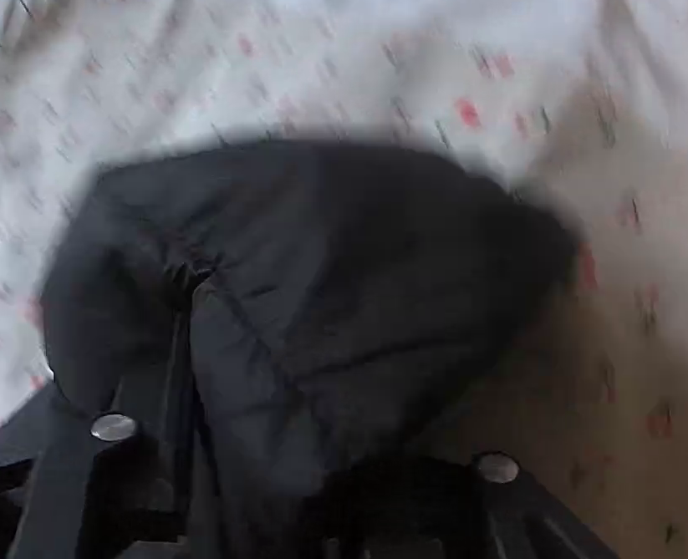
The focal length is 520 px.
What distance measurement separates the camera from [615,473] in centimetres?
12.1

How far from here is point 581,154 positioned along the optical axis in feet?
0.48

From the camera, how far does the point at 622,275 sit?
13.5 centimetres

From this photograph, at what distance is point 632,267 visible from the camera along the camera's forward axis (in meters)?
0.13

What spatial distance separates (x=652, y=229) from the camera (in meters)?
0.13

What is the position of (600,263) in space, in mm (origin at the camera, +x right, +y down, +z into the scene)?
(76, -2, 138)

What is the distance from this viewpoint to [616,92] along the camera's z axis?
0.472 ft

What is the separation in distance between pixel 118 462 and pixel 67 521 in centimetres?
1.5

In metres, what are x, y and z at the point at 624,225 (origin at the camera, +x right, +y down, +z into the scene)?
(0.085, -0.012, 0.137)

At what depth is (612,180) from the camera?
141mm

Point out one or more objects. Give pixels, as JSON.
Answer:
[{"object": "white cherry-print sheet", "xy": [302, 7]}]

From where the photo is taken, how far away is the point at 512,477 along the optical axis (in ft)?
0.26
